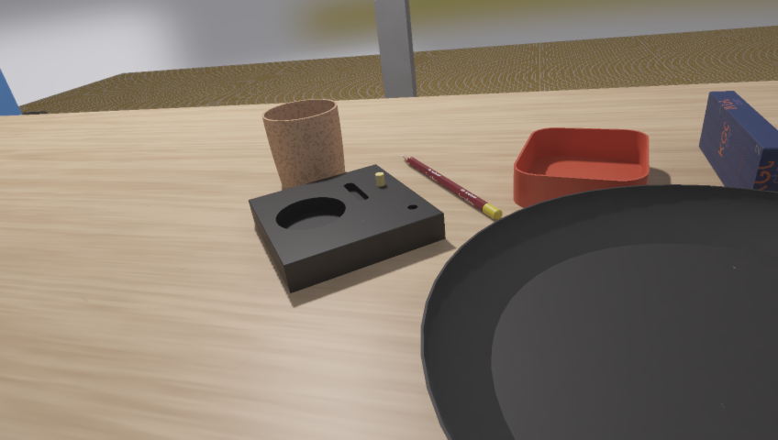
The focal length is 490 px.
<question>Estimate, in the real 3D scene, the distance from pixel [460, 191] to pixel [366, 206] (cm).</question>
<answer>7.9 cm</answer>
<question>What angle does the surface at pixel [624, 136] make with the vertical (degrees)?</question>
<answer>0°</answer>
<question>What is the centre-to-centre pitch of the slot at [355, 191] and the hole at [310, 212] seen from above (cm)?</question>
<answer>4.0 cm</answer>
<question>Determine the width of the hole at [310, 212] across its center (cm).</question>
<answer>4.8 cm</answer>
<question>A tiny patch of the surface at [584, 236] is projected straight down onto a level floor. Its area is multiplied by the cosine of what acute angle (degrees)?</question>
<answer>31°</answer>
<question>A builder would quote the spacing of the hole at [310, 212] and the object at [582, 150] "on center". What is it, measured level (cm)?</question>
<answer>20.3 cm</answer>
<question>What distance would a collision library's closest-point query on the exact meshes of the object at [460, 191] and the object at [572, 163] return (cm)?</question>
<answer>2.0 cm</answer>
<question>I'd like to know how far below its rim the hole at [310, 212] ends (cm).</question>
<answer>1.2 cm</answer>
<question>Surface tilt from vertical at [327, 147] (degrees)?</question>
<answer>2°</answer>
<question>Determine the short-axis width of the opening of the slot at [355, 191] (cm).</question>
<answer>0.9 cm</answer>
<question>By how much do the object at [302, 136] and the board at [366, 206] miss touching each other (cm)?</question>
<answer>2.4 cm</answer>
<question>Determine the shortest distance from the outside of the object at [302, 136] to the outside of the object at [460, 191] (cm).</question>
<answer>5.5 cm</answer>
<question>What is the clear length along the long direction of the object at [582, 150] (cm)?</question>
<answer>9.7 cm</answer>
